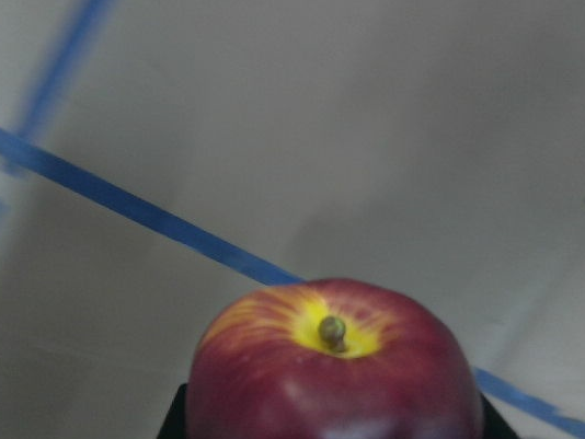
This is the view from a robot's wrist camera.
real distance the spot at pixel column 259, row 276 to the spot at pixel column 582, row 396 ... 17.9cm
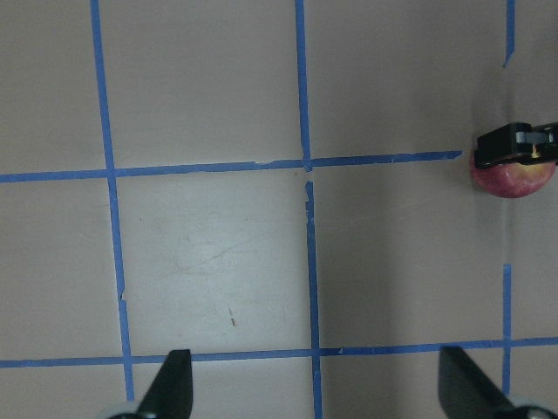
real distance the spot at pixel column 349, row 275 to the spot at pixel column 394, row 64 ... 25.8cm
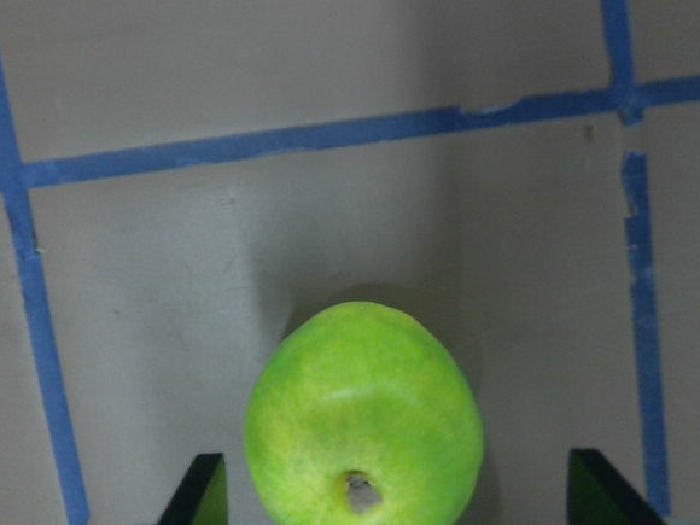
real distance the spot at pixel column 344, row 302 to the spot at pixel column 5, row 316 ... 13.6cm
